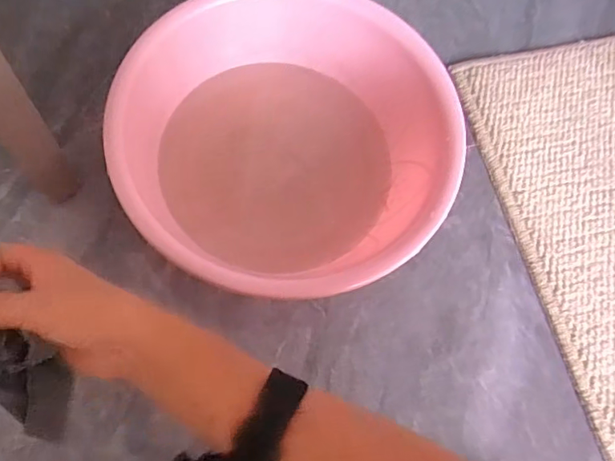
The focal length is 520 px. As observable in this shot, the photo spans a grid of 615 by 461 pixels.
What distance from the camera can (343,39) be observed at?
2.151 feet

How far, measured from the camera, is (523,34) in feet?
2.642

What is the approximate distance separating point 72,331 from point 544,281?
0.556 meters

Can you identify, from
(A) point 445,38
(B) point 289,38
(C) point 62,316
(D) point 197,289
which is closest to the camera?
(C) point 62,316

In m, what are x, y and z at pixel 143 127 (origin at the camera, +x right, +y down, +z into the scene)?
(-0.188, -0.118, 0.572)

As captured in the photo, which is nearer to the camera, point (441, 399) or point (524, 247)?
point (441, 399)

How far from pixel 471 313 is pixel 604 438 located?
0.581ft

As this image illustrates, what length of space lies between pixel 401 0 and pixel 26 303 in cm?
69.9

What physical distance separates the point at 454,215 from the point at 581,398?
23.9 cm

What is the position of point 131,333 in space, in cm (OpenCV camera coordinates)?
(-10.6, 6.2, 29.8)

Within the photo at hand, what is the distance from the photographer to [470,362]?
62.5 centimetres

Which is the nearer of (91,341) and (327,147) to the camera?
(91,341)

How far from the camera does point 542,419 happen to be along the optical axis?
2.014 ft

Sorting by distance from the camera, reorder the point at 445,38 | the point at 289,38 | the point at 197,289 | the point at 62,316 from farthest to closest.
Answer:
the point at 445,38 > the point at 289,38 > the point at 197,289 > the point at 62,316

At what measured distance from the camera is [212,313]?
0.584 m

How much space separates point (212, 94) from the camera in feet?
2.227

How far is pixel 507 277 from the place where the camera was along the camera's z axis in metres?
0.670

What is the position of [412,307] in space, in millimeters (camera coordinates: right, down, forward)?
(115, 89, 630)

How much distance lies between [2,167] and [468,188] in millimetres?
587

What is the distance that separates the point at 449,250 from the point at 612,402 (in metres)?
0.230

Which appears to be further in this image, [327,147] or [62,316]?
[327,147]

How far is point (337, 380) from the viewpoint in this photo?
1.923ft

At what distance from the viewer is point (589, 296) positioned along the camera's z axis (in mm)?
667
